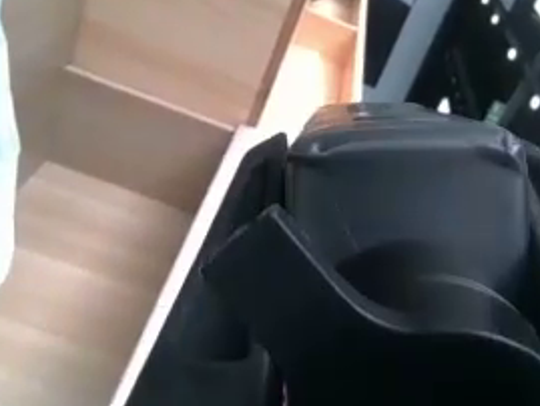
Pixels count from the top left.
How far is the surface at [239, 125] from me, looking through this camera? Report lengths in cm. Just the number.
88.4
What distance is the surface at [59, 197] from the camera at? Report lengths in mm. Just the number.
870
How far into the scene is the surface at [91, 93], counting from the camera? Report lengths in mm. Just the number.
870
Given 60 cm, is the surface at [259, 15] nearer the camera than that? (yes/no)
No
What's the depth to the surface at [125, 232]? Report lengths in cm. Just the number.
85.8
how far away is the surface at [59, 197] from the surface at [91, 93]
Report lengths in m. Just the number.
0.140
